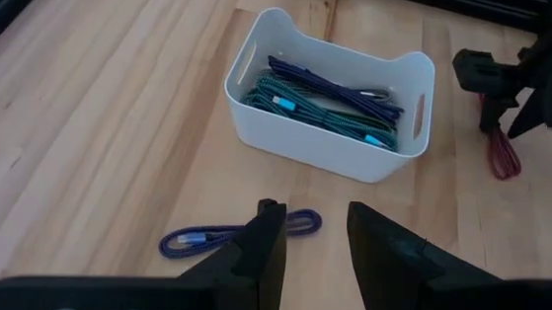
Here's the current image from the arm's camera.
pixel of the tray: (273,131)
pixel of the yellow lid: not in this picture
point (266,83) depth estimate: 35.3 cm
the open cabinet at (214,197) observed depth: no open cabinet in this image
